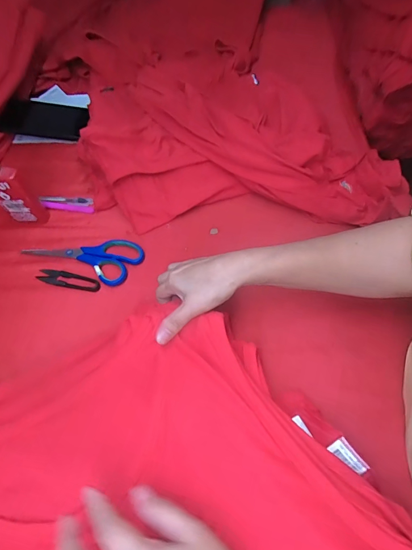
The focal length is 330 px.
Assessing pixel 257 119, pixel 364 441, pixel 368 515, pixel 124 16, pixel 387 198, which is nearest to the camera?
pixel 368 515

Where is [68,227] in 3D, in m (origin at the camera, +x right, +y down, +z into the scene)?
(-0.218, -0.075, 0.520)

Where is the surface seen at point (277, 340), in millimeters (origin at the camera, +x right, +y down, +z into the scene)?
(87, 80, 401)

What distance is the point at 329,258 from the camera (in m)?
0.342

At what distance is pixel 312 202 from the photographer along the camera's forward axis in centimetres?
48.6

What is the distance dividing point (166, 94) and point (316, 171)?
29.8 centimetres

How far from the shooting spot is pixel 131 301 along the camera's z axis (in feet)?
1.426

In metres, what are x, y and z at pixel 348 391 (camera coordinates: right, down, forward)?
(0.161, 0.131, 0.372)

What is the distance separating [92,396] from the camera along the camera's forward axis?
0.351m

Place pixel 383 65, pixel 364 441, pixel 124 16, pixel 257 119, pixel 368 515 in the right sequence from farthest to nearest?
1. pixel 124 16
2. pixel 383 65
3. pixel 257 119
4. pixel 364 441
5. pixel 368 515

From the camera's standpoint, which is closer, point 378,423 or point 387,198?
point 378,423

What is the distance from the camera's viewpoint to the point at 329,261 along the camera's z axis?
0.343m

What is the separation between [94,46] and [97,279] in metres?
0.525

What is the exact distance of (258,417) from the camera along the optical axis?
29.8 cm

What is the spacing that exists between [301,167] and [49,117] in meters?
0.494

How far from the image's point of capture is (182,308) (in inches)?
14.03

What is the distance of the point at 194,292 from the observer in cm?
35.5

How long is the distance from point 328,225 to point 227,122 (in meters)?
0.225

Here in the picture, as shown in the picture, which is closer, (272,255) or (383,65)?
(272,255)

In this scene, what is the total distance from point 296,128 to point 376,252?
0.289 metres

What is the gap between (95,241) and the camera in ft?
1.643

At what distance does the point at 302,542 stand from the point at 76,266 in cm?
40.7

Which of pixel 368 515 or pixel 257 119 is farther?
pixel 257 119
